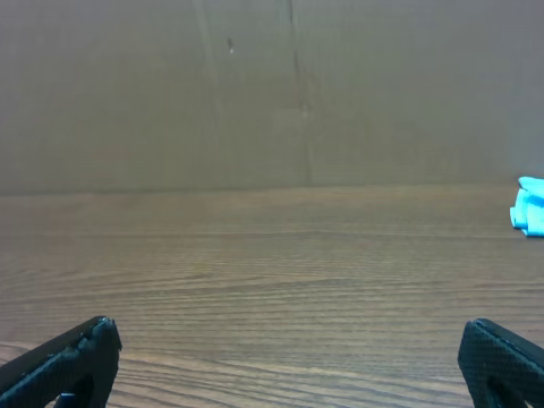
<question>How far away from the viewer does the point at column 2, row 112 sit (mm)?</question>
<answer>Roughly 728 mm</answer>
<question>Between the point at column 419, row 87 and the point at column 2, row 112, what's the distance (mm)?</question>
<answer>Roughly 763 mm</answer>
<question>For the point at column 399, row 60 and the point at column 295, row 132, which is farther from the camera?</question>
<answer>The point at column 295, row 132</answer>
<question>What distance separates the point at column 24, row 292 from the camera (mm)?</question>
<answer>Roughly 467 mm</answer>
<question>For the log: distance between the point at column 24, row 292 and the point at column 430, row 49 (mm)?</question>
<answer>Roughly 625 mm</answer>
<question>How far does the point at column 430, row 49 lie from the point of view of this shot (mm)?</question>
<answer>Roughly 505 mm</answer>
